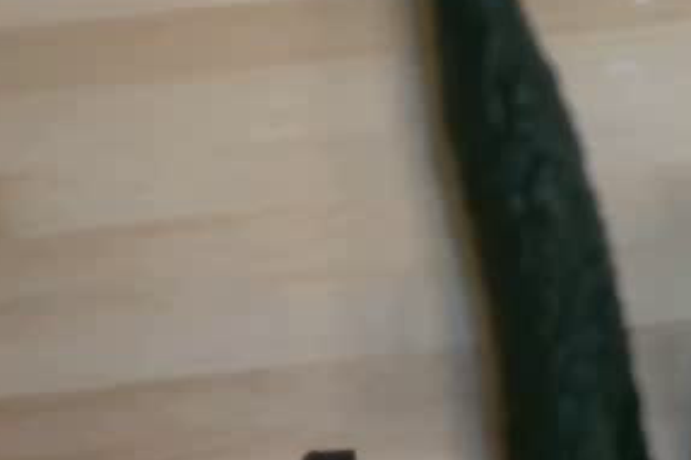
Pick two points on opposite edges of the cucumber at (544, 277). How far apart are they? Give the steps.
Actual size ≈ 3.3 cm
Edge pixels: (484, 287), (613, 267)
Size in the image = √((613 - 484)² + (287 - 267)²) = 131 px
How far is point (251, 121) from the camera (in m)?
0.423
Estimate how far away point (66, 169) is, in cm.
41.8
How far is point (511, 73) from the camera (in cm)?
38.7
